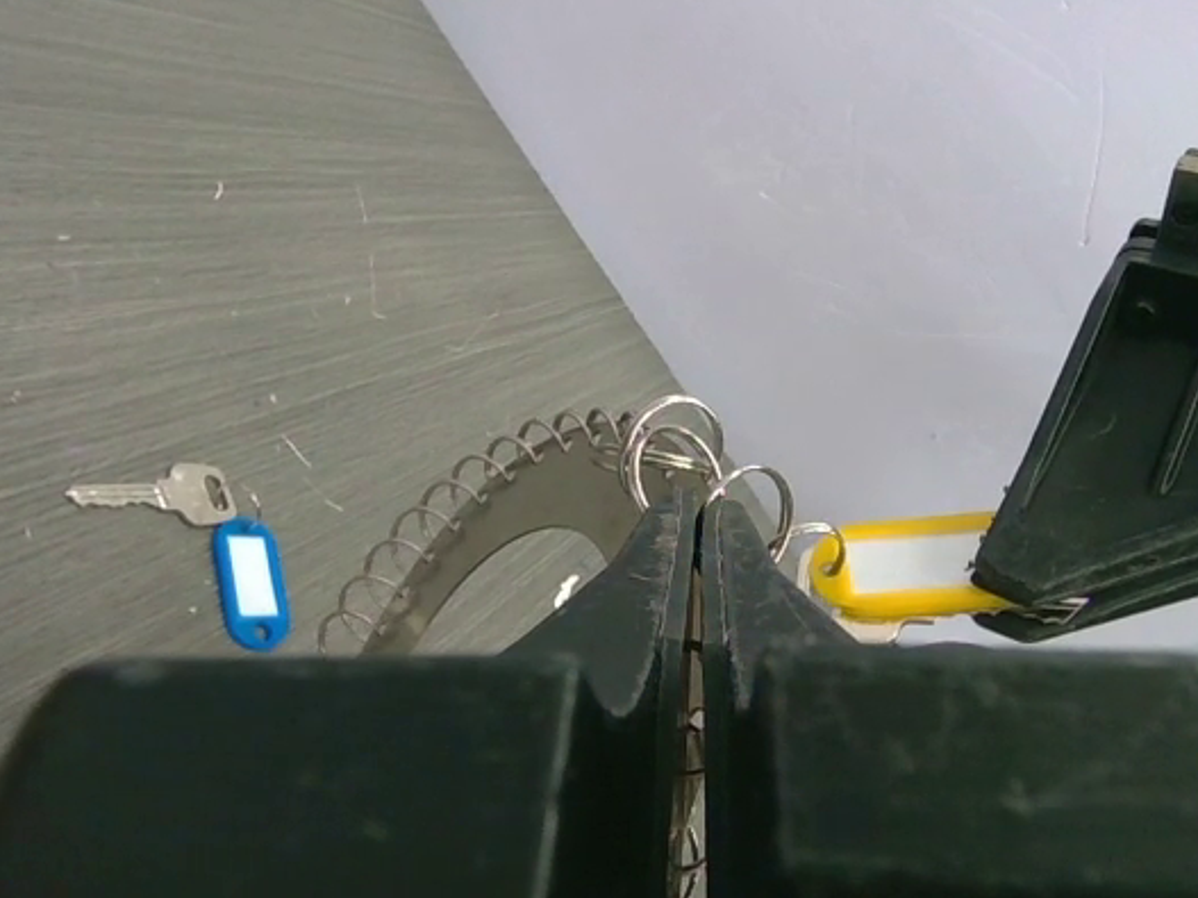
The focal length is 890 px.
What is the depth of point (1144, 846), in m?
0.030
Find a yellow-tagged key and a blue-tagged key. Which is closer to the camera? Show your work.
Yellow-tagged key: pixel (903, 571), depth: about 16.7 cm
Blue-tagged key: pixel (246, 553), depth: about 31.0 cm
Compare the depths: 16.7 < 31.0
Closer: yellow-tagged key
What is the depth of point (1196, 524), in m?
0.156
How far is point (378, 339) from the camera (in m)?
0.439
